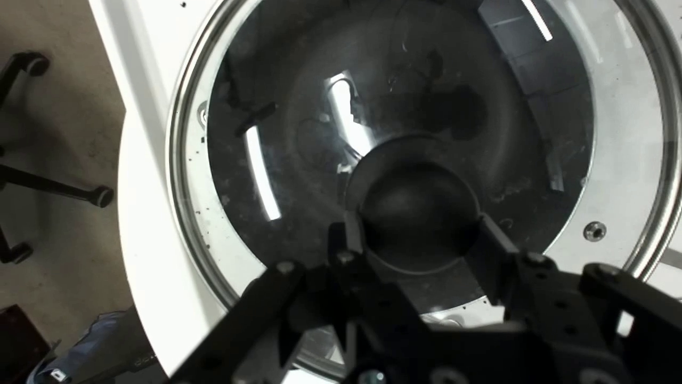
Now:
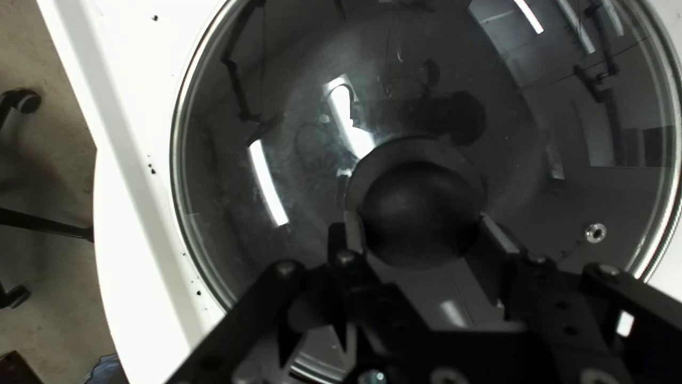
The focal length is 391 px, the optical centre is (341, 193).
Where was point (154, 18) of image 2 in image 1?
[183, 4]
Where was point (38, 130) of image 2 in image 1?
[45, 93]
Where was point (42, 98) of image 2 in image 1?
[50, 62]
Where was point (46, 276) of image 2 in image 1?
[49, 235]
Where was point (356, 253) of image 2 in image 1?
on the gripper
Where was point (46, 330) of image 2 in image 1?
[47, 286]
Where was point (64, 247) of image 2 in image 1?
[67, 208]
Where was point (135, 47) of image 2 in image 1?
[164, 29]
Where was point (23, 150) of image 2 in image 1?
[29, 111]
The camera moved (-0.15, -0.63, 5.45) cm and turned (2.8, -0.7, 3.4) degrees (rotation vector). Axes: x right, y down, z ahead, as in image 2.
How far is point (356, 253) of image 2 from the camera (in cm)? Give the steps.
Same point in image 1: it moves with the camera, so can't triangulate
Depth ≈ 13.0 cm
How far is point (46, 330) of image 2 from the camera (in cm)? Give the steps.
Same point in image 1: (47, 286)
Lens distortion: small
With the camera's turn undone = (47, 286) rotated by (-2.8, 0.7, -3.4) degrees = (57, 323)
Parallax in x = 57 - 46 = 11 px
Pixels from centre = 57 - 341 = -284 px
Depth = (focal length · move right - pixels from centre · move ahead) / parallax = (391 · (-0.15) - (-284) · 5.45) / 11 = (-58.65 - (-1547.8)) / 11 = 1489.15 / 11 = 135.4 cm
